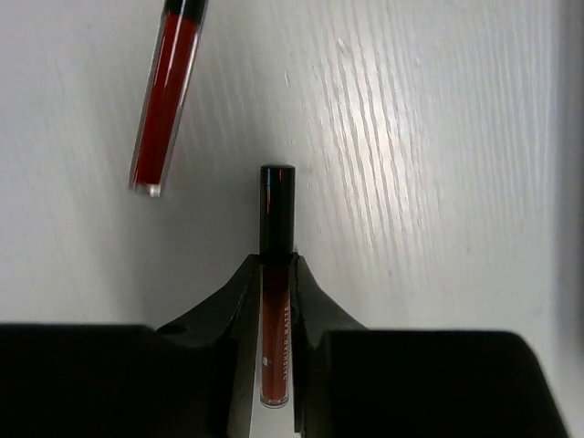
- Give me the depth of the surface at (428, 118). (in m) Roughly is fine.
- approximately 0.14 metres
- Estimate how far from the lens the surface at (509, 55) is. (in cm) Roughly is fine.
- approximately 14 centimetres
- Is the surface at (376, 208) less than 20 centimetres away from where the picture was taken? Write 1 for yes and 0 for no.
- 1
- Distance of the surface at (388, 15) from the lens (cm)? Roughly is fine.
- approximately 14 centimetres
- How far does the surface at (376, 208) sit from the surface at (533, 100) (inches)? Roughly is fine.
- approximately 3 inches
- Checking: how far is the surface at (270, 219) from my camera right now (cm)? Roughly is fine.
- approximately 14 centimetres
